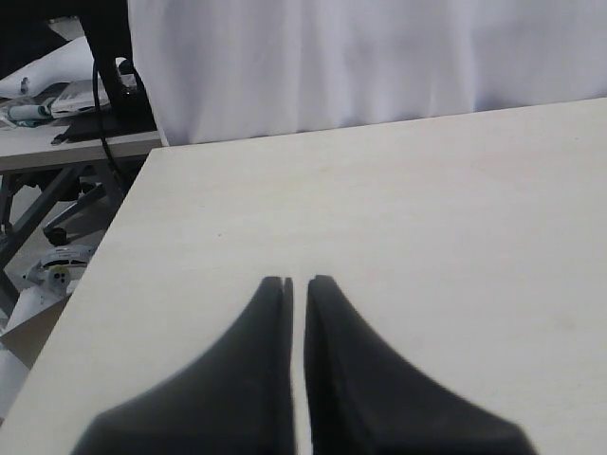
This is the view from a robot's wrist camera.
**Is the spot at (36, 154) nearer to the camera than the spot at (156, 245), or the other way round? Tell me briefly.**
That's the spot at (156, 245).

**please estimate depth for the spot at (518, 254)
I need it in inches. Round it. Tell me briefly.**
Roughly 16 inches from the viewpoint.

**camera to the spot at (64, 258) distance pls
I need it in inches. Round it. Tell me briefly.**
That's 56 inches.

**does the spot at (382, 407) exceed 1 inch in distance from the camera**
yes

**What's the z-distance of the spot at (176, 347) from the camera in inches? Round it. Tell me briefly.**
Approximately 14 inches.

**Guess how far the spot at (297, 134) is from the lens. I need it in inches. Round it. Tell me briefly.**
27 inches or so.

